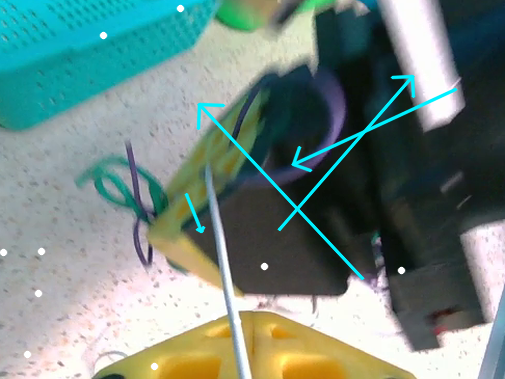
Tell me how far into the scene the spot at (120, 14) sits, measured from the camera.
24.5 centimeters
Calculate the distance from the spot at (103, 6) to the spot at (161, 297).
29.3 centimeters
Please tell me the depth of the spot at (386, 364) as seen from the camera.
6.9 centimeters
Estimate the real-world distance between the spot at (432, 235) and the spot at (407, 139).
2.1 centimeters
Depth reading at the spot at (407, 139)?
8.6 centimeters
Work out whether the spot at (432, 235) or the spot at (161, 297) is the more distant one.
the spot at (161, 297)
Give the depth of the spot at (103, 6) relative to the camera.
39.2 centimeters
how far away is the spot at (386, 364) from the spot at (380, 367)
0.2 centimeters
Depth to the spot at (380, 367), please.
6.7 centimeters
